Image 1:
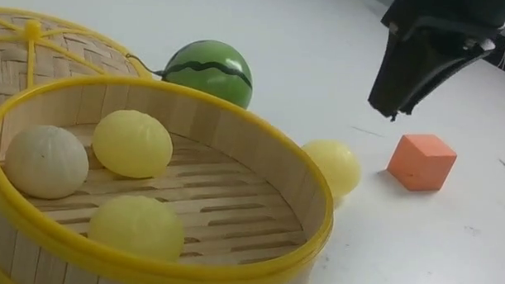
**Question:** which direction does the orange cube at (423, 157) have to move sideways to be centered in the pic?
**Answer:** left

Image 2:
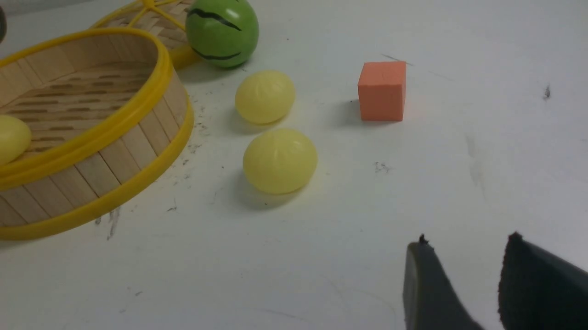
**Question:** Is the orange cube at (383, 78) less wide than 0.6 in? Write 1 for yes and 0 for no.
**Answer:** 0

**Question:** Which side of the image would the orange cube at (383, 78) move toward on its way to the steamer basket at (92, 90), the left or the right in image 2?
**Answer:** left

